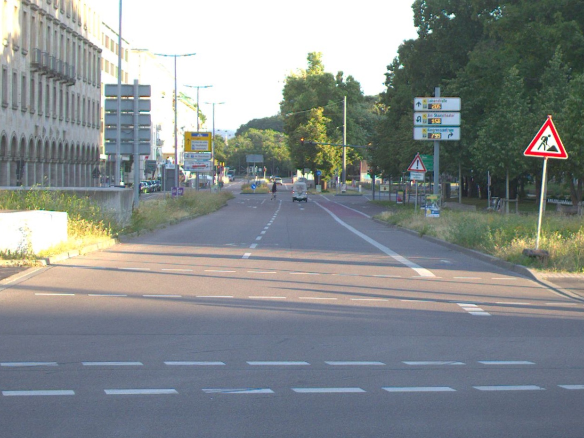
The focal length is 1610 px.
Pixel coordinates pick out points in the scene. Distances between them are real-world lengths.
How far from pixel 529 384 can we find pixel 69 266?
14.9 metres

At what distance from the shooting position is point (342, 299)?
22.8 metres

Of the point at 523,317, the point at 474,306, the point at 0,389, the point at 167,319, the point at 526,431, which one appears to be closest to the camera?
the point at 526,431

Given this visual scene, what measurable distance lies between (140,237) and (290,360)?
25.2 metres

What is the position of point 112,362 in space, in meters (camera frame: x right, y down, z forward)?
(-1.61, 1.28, 14.51)

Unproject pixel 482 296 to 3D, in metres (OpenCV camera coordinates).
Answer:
(2.90, 1.17, 24.52)

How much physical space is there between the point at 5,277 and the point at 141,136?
1551 inches

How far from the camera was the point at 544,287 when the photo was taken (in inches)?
1061

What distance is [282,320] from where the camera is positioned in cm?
1943

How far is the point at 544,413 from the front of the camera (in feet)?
37.7

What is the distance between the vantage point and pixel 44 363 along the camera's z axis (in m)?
14.4

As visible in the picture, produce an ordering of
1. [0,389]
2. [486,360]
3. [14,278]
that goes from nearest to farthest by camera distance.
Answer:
1. [0,389]
2. [486,360]
3. [14,278]

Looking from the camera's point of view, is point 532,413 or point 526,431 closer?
point 526,431

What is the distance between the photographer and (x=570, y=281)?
27.8 m

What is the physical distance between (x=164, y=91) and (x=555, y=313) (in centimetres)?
4328

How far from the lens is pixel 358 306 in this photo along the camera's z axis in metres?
21.6

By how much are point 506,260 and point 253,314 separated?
15.0 meters

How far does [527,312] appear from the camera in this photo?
22.0m

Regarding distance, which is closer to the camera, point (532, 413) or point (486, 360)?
point (532, 413)

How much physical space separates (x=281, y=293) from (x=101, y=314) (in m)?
4.38

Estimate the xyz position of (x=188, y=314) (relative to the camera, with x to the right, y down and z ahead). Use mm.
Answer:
(-1260, 1153, 19708)

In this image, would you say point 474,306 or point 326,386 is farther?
point 474,306

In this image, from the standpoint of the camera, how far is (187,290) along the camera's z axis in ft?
76.1
